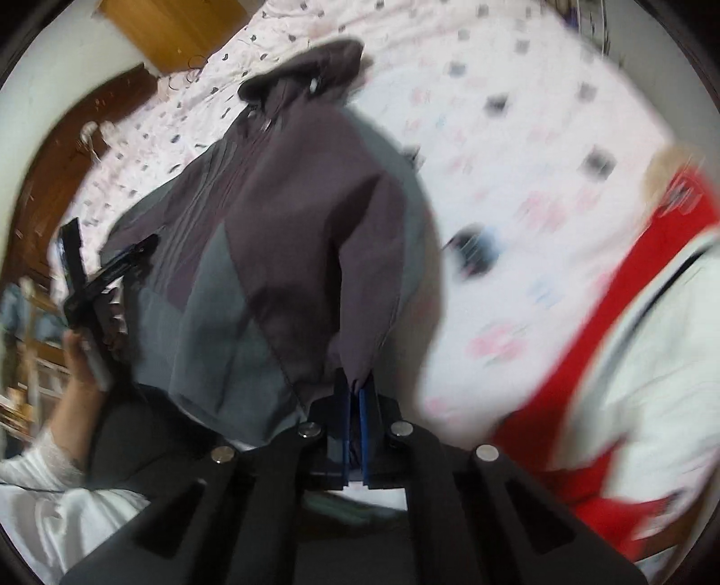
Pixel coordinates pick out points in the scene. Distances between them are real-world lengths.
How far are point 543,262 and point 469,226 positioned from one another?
0.170ft

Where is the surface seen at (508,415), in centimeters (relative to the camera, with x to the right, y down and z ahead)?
(8.0, 5.8, 11.5)

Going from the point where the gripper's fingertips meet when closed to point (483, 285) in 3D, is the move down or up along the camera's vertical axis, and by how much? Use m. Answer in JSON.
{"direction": "up", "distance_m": 0.045}

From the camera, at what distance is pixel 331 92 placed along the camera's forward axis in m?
0.271

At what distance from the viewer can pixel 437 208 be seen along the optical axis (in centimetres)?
17.1

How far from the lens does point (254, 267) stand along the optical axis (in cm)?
14.4

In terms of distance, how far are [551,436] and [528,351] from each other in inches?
1.95

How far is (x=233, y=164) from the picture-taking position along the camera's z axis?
0.887ft

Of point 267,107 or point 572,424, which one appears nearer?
point 572,424

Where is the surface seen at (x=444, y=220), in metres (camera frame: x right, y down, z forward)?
(0.060, -0.052, 0.165)

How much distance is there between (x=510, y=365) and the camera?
12.3 centimetres

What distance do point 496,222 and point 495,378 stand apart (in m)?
0.093

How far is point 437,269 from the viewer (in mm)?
156

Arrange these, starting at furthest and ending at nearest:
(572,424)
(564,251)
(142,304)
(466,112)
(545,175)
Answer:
(142,304) > (466,112) > (545,175) > (564,251) > (572,424)

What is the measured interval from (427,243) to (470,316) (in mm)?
53

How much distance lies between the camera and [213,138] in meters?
0.410

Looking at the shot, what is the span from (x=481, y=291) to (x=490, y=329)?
2.2 centimetres

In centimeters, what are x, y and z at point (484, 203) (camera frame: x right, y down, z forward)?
(8.7, -6.4, 15.7)

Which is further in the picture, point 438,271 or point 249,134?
point 249,134

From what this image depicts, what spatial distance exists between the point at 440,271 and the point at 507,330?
5.2 centimetres

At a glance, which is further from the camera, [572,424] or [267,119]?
[267,119]

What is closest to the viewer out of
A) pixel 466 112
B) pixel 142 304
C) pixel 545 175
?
pixel 545 175

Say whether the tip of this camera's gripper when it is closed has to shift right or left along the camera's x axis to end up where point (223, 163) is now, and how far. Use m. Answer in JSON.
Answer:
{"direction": "left", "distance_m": 0.158}

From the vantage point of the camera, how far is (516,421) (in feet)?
0.370

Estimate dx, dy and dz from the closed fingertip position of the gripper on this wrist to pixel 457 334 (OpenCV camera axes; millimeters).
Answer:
(55, -19, 10)

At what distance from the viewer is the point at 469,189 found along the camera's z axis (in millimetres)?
167

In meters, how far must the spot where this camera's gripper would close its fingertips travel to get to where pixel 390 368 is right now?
0.027
